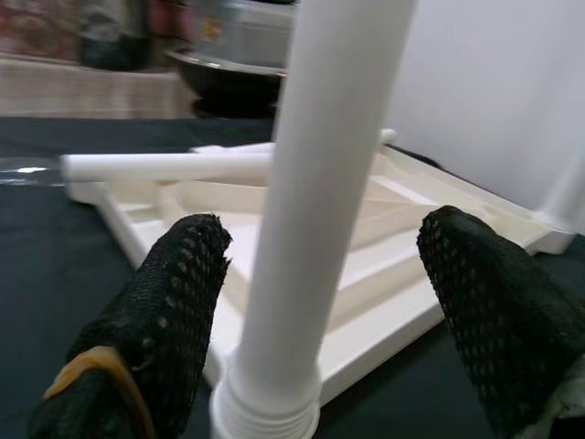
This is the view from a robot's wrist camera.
Q1. what depth is the point at (45,42) at
Reply in plain English.
A1. About 87cm.

Q2. distance from camera to the point at (201,333)? Reply in plain English.
A2. Close to 7cm.

Q3. If you stretched a string from the point at (467,273) straight to the point at (201,333), how long would it be? Reply in plain English.
A3. Best guess: 5cm.

Q4. Tell me the distance from the viewpoint to the point at (467,273). Reply in plain English.
A4. It's 7cm away.

